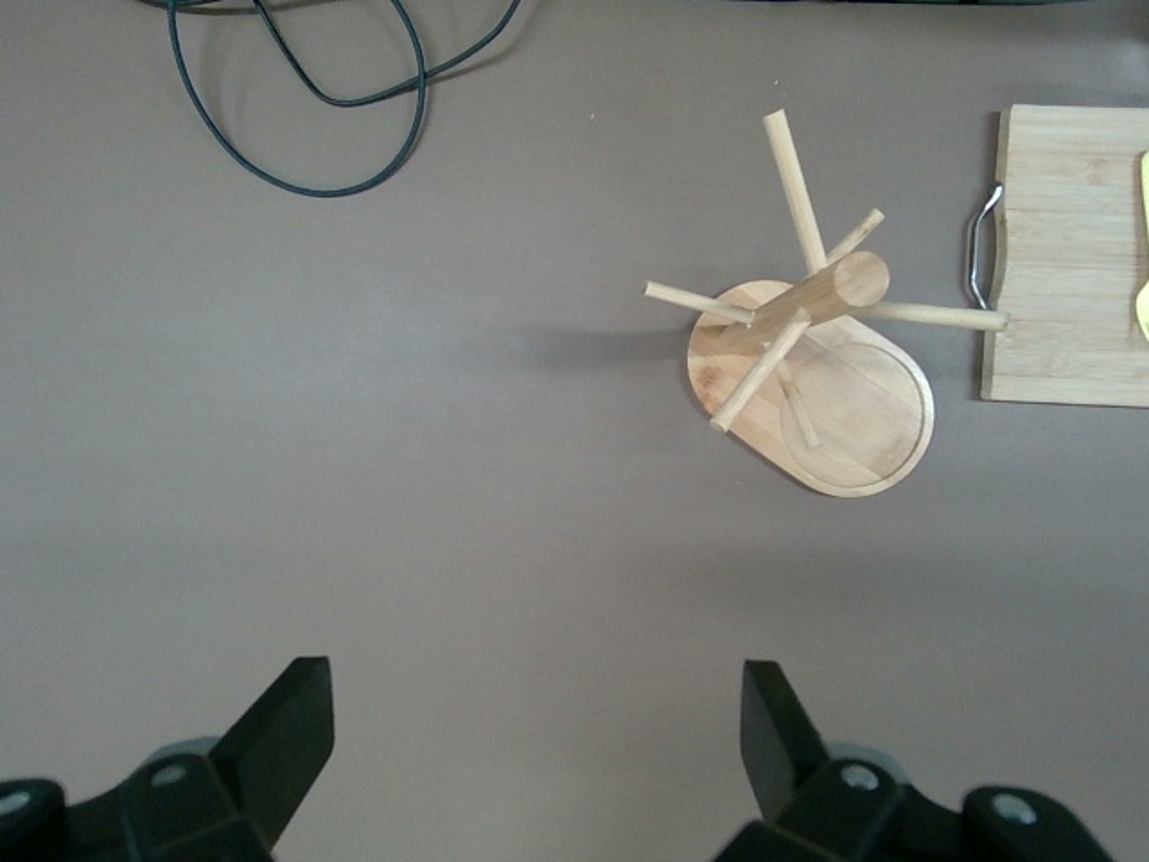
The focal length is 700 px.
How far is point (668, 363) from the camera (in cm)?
59.3
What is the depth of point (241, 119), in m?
0.59
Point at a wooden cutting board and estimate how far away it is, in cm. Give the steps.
Pixel: (1070, 270)
Opposite edges: (1065, 402), (1073, 108)
Apparent size = √((1073 - 1065)² + (402 - 108)²) = 294 px
True size ≈ 23.8 cm
Depth = focal length × true size / apparent size = 700 × 23.8 / 294 = 56.7 cm
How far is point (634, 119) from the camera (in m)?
0.58
